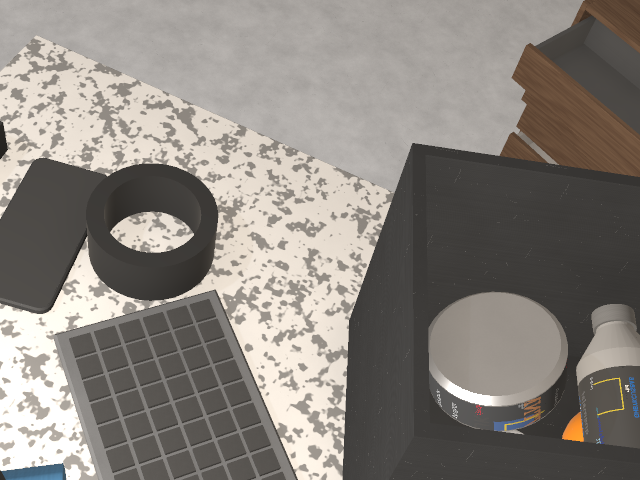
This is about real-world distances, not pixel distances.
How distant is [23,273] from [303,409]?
9.63 inches

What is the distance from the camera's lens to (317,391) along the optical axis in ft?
2.37

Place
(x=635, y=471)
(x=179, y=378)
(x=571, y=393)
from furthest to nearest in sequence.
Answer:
(x=571, y=393), (x=179, y=378), (x=635, y=471)

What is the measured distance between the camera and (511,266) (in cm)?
67.8

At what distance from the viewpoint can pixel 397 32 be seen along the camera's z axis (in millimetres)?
2303

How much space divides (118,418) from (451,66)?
68.77 inches

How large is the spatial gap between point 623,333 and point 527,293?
0.277 ft

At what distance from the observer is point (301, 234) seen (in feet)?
2.65

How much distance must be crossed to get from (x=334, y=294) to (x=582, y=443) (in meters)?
0.33

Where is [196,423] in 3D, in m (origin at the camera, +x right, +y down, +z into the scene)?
(-0.089, 0.133, 0.674)

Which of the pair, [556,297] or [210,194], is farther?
[210,194]

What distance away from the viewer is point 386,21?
2321 millimetres

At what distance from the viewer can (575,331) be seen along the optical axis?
0.74 meters

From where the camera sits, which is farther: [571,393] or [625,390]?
[571,393]

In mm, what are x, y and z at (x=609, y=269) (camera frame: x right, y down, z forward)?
(209, 21, 674)

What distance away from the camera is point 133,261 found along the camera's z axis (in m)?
0.71

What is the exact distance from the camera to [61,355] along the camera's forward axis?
693mm
